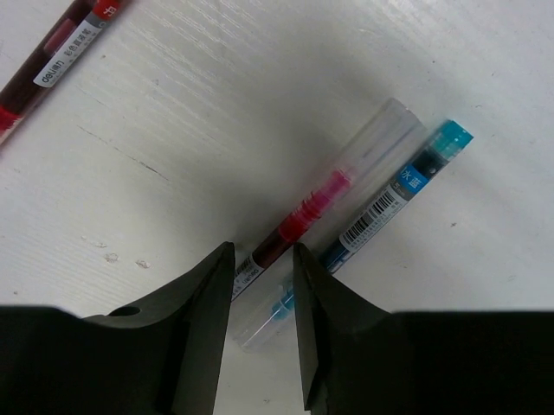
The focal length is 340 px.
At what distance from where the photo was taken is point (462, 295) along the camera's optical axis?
0.153 metres

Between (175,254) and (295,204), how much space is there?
63 millimetres

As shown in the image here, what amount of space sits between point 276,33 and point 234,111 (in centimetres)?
2.9

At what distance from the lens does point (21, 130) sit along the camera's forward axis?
0.428 feet

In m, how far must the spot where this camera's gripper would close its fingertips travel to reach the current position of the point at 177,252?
0.040

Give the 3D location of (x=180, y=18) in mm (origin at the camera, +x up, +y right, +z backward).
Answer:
(61, -30, -105)

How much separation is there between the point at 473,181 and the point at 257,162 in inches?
3.17

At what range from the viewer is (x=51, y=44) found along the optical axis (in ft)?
0.351

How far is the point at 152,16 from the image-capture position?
105 millimetres

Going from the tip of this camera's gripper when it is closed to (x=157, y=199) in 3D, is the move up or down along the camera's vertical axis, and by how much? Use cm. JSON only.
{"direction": "up", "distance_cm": 2.2}

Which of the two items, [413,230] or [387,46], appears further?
[413,230]

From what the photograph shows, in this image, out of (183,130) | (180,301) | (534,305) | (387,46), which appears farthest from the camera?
(534,305)

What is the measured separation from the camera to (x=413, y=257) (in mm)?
144

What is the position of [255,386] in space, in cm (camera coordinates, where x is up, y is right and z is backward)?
(-10.8, -1.3, -20.9)

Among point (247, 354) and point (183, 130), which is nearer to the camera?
point (183, 130)

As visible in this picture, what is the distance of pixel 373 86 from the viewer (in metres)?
0.110

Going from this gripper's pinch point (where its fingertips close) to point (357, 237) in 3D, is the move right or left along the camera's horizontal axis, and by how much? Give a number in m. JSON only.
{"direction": "right", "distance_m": 0.038}

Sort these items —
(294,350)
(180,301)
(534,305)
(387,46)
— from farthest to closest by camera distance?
(294,350) > (534,305) > (387,46) > (180,301)

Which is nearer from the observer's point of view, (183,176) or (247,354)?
(183,176)

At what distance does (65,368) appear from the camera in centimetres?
3.5

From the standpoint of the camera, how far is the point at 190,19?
0.343ft

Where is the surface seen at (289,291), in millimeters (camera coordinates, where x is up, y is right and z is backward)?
(-38, 6, -161)

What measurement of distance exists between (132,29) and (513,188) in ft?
0.471

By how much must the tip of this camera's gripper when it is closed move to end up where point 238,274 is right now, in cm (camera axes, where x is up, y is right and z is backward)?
(-1.2, -1.1, -0.5)

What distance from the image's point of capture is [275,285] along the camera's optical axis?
16.0 cm

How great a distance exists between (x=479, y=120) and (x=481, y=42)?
2.4 centimetres

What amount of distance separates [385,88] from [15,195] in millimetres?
159
